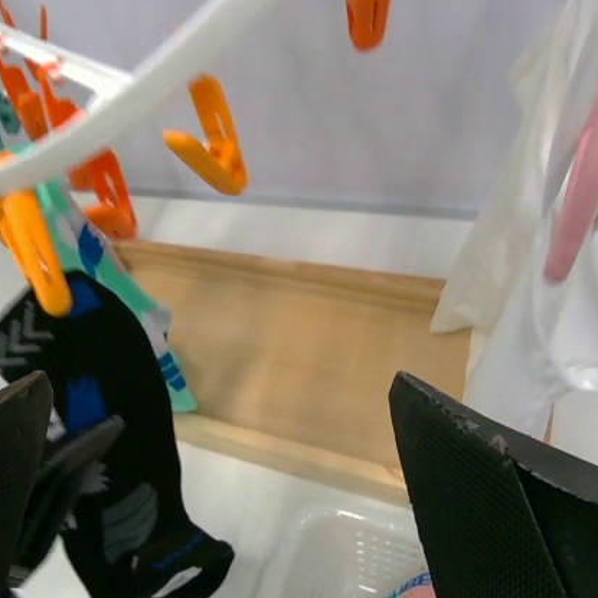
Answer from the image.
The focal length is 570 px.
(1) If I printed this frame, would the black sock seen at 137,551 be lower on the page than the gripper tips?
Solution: Yes.
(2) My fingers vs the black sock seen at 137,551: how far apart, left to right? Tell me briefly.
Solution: 4.9cm to the left, roughly.
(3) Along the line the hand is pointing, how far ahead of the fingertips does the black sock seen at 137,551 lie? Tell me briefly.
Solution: Roughly 1.6cm.
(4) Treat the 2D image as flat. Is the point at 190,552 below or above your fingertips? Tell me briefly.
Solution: In the 2D image, the point at 190,552 is below the fingertips.
